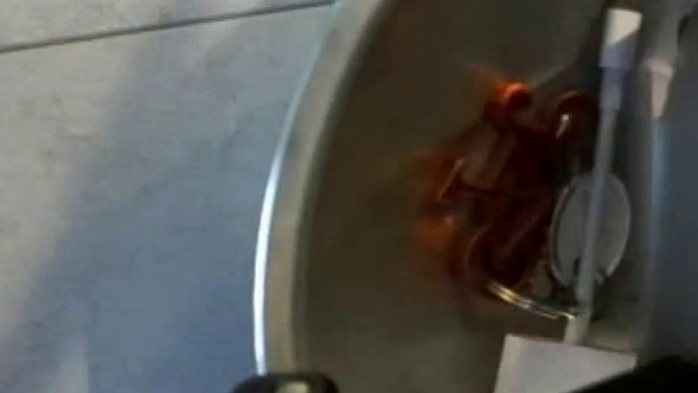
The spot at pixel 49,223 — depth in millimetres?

217

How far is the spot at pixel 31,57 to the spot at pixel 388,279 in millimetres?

84

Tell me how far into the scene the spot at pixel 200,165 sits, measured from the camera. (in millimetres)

222

